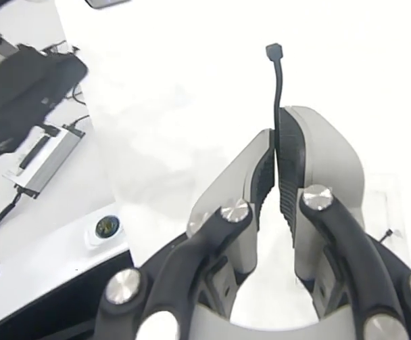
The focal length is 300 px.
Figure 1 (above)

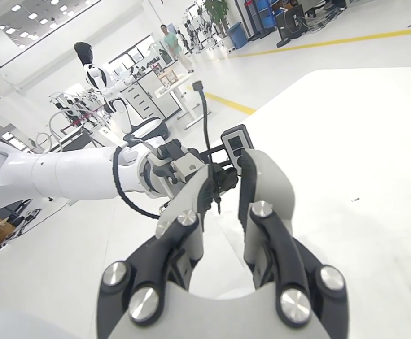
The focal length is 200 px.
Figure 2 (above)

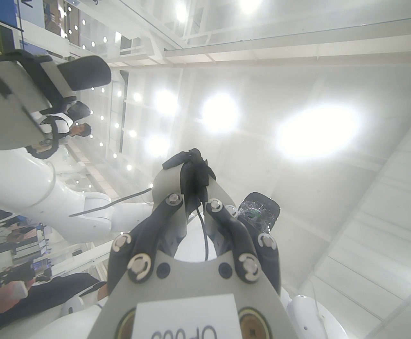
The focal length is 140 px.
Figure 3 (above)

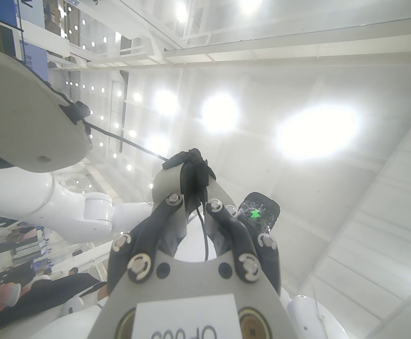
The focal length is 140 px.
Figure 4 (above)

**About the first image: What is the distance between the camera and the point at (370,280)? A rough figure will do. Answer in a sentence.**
Judging by eye, the point at (370,280) is 6 centimeters from the camera.

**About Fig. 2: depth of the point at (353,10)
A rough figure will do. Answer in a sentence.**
The point at (353,10) has a depth from the camera of 271 centimeters.

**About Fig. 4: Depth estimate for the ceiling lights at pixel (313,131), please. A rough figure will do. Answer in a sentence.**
The estimated depth of the ceiling lights at pixel (313,131) from the camera is 374 centimeters.

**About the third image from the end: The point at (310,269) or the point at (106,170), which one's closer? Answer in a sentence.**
The point at (106,170) and the point at (310,269) differ in depth, and the closer of them is the point at (310,269).

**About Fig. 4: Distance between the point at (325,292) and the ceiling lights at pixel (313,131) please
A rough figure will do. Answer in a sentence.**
The Euclidean distance from the point at (325,292) to the ceiling lights at pixel (313,131) measures 437 centimeters.

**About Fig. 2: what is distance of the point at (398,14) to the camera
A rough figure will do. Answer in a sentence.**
The camera sees the point at (398,14) at a depth of 196 centimeters.

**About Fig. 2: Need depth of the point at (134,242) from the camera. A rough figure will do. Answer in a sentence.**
The distance from the camera to the point at (134,242) is 174 centimeters.

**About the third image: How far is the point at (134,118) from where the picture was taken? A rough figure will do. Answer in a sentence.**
The point at (134,118) lies at roughly 572 centimeters from the camera.

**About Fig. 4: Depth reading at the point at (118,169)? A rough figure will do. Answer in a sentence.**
The camera sees the point at (118,169) at a depth of 633 centimeters.

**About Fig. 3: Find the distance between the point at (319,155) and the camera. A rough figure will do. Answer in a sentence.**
In camera coordinates, the point at (319,155) has a depth of 381 centimeters.

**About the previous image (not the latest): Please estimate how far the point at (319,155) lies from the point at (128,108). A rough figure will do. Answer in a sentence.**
The distance from the point at (319,155) to the point at (128,108) is 665 centimeters.

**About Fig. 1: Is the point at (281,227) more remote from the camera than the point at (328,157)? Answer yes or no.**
yes

